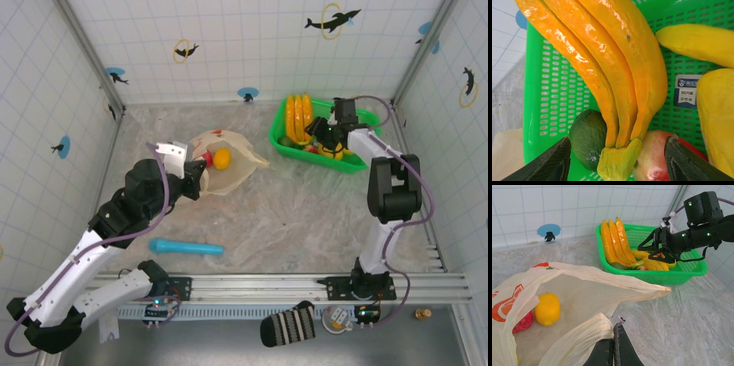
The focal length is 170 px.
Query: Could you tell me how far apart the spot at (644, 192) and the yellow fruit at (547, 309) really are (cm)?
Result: approximately 64.1 centimeters
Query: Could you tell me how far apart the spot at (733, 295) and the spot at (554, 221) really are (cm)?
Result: approximately 74.6 centimeters
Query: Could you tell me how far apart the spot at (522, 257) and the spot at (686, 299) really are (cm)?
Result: approximately 57.6 centimeters
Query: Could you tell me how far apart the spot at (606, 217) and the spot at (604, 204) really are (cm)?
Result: approximately 6.4 centimeters
